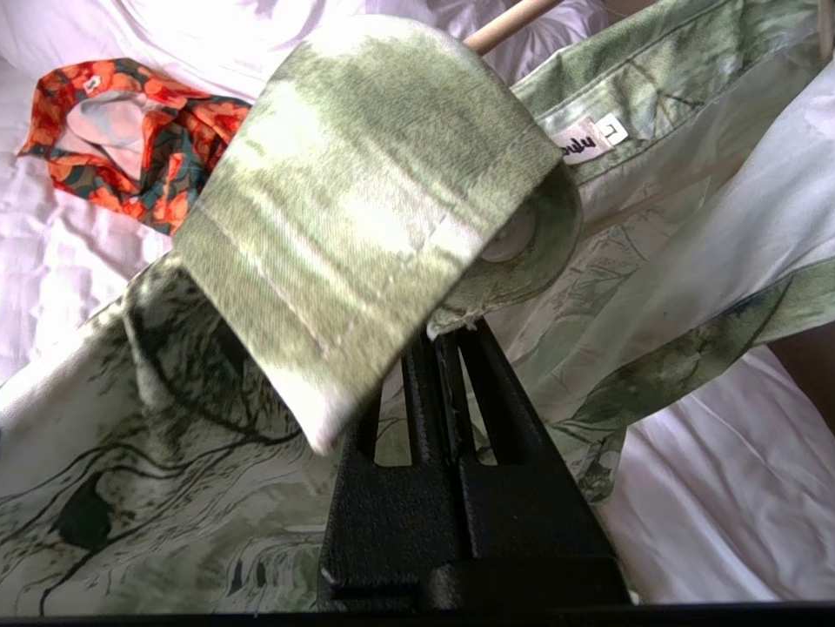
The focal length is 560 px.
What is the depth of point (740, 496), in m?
0.599
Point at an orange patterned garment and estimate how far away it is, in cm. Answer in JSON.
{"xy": [133, 131], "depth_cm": 80.9}
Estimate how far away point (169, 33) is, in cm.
83.9
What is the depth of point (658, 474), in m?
0.610
